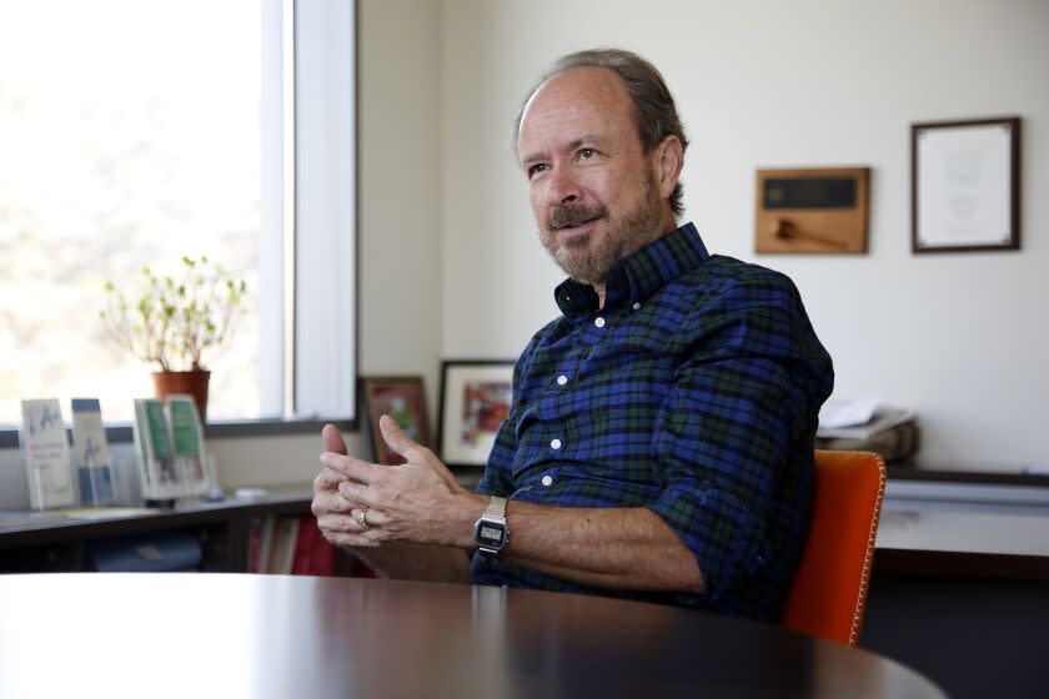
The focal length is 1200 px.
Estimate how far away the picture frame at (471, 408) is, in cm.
432.0
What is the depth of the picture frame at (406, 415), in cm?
419.1
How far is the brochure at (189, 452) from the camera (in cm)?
313.7
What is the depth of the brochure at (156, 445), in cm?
304.3
